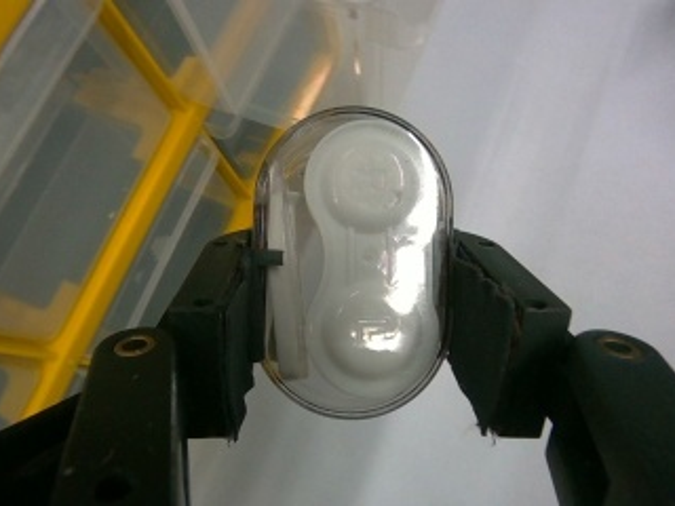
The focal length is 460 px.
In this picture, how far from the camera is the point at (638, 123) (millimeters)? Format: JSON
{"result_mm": 308}
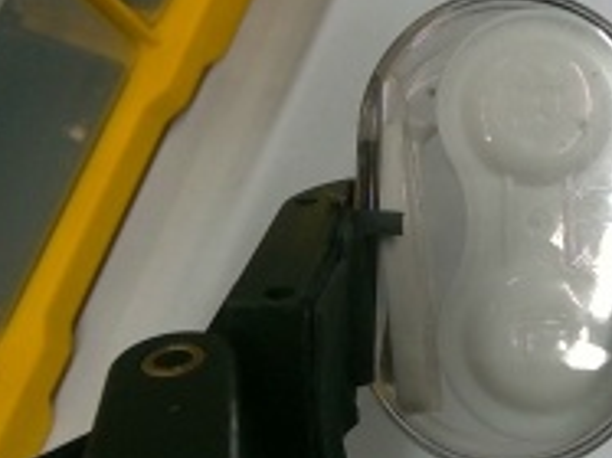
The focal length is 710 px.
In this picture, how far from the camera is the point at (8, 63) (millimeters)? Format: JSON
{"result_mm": 214}
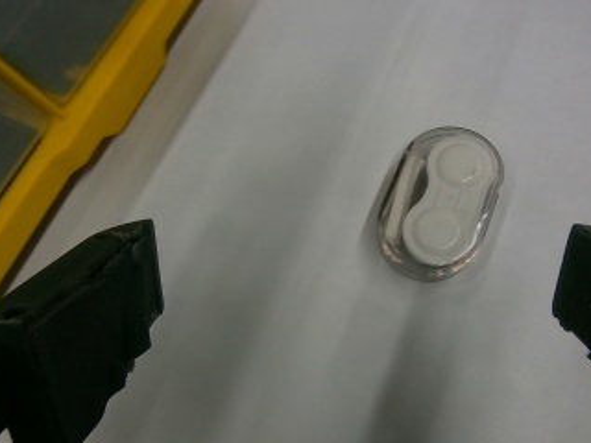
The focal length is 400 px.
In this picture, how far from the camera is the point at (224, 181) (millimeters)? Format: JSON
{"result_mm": 198}
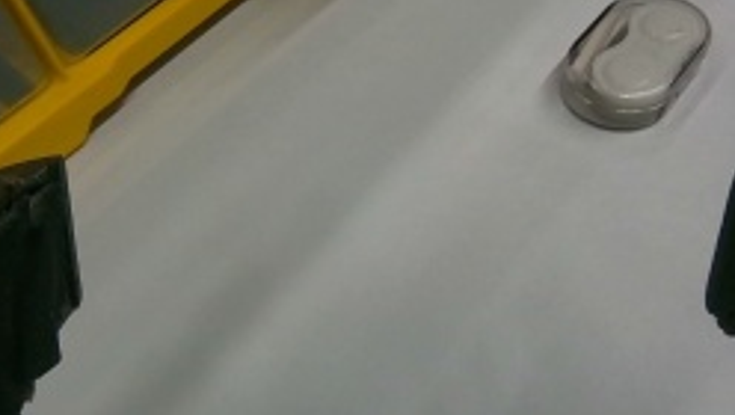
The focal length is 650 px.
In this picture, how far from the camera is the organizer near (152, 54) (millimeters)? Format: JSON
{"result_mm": 280}
